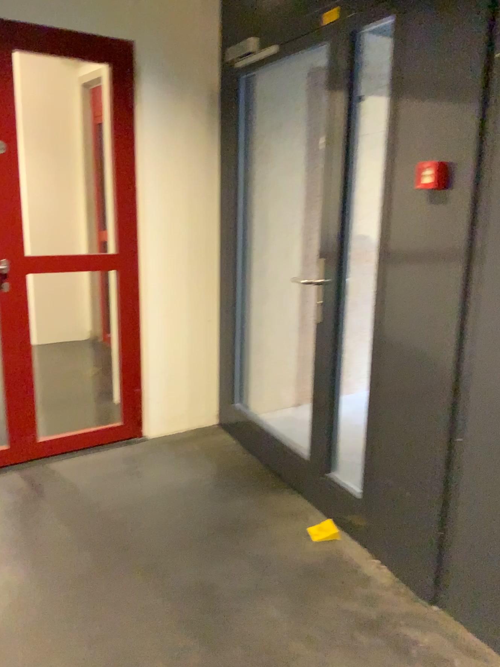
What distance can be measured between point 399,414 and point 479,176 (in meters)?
0.89

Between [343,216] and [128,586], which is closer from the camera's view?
[128,586]

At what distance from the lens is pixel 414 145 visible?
6.75 feet

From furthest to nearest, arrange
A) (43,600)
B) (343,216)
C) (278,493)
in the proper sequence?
(278,493) → (343,216) → (43,600)

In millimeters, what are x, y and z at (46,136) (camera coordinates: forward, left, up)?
(3063, 1028, 992)

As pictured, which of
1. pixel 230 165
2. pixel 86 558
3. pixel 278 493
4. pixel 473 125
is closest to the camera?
pixel 473 125

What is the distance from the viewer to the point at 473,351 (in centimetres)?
194

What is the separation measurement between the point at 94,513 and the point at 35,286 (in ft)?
3.79

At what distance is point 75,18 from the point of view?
2.90 meters

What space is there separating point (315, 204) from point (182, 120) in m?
0.96

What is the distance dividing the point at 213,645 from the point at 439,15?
216 centimetres

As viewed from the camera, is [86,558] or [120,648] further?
[86,558]

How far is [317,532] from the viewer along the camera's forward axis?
2.59 meters

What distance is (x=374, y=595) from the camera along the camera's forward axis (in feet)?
7.20

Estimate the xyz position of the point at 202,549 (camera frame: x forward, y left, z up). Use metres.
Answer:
(2.45, 0.20, -0.88)

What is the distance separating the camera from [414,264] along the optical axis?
2126 mm

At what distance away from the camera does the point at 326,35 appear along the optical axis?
2576 millimetres

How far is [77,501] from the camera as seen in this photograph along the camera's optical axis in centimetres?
279

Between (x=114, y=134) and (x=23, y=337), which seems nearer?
(x=23, y=337)

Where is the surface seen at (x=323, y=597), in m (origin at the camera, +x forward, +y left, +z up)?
(2.17, -0.27, -0.96)

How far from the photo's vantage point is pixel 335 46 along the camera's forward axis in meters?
2.55

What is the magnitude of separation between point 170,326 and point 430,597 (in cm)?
198

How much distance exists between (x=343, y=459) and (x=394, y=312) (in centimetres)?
78
